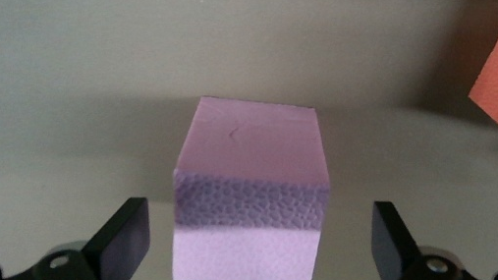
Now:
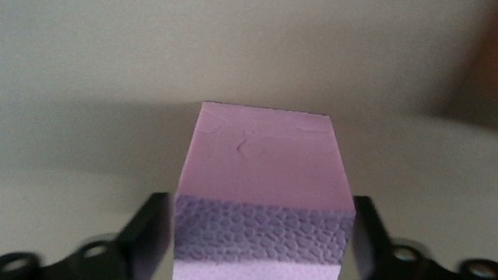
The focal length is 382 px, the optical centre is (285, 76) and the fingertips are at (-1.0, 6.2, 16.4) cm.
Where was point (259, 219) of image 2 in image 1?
[247, 192]
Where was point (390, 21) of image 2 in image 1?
[366, 21]
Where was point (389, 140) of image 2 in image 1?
[370, 131]
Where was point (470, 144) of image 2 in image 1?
[446, 134]
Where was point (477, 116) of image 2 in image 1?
[450, 108]
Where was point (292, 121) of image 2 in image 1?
[280, 112]
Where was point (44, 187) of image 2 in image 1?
[61, 175]
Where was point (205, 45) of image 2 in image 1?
[203, 46]
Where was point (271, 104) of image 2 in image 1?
[262, 98]
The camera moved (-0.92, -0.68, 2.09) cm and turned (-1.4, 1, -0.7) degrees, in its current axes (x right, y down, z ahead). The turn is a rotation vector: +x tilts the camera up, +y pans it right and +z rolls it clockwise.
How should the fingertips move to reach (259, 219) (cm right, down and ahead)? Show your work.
In image 1: (247, 192)
Lens distortion: small
With the camera's turn undone = (247, 192) rotated by (1.4, -1, 0.7) degrees = (239, 182)
Disparity in y = 182 − 219 = -37 px
Pixels from centre = 182 − 76 = 106 px
Depth = (focal length × move down − pixels from centre × move ahead) / disparity = (382 × (-0.68) − 106 × 2.09) / (-37) = (-259.76 − 221.54) / (-37) = -481.3 / (-37) = 13.0 cm
Right of the camera = (x − centre x) × depth / focal length = (259 − 285) × 13.0 / 382 = -0.9 cm
Down from the camera = (y − centre y) × depth / focal length = (219 − 76) × 13.0 / 382 = 4.9 cm
Offset = (right, down, depth) − fingertips = (-0.9, 4.9, 13.0) − (-1.0, 6.2, 16.4) = (0.1, -1.3, -3.4) cm
Between the fingers? maybe
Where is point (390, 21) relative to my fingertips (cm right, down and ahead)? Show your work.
In image 1: (366, 21)
Lens distortion: small
With the camera's turn undone = (366, 21) rotated by (1.4, -1, 0.7) degrees = (360, 13)
Disparity in x = 360 − 390 = -30 px
Pixels from centre = 360 − 285 = 75 px
Depth = (focal length × move right − pixels from centre × move ahead) / disparity = (382 × (-0.92) − 75 × 2.09) / (-30) = (-351.44 − 156.75) / (-30) = -508.19 / (-30) = 16.9 cm
Right of the camera = (x − centre x) × depth / focal length = (390 − 285) × 16.9 / 382 = 4.6 cm
Down from the camera = (y − centre y) × depth / focal length = (21 − 76) × 16.9 / 382 = -2.4 cm
Offset = (right, down, depth) − fingertips = (4.6, -2.4, 16.9) − (-1.0, 6.2, 16.4) = (5.6, -8.6, 0.5) cm
Between the fingers? no
